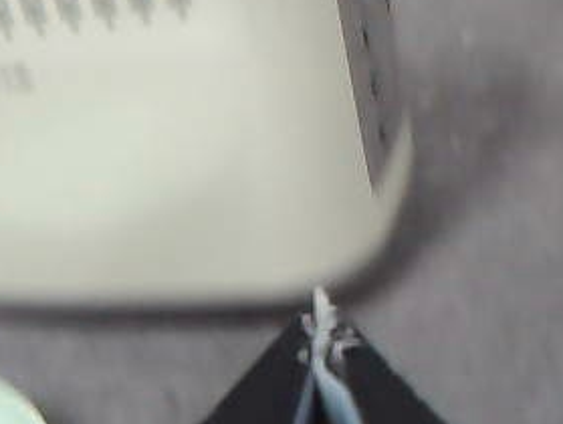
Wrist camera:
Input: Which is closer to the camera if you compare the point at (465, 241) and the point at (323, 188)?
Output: point at (323, 188)
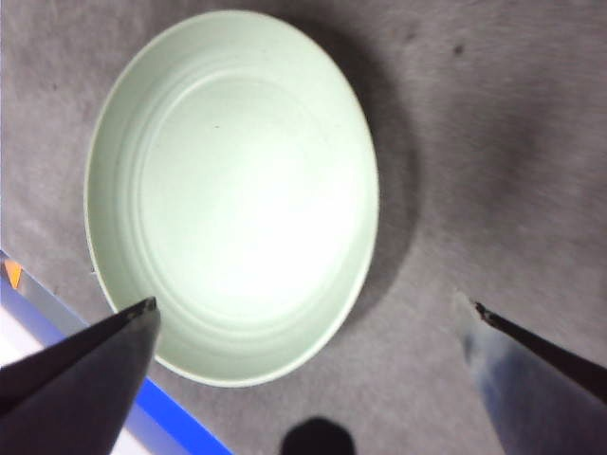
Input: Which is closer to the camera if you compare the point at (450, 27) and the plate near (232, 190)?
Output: point at (450, 27)
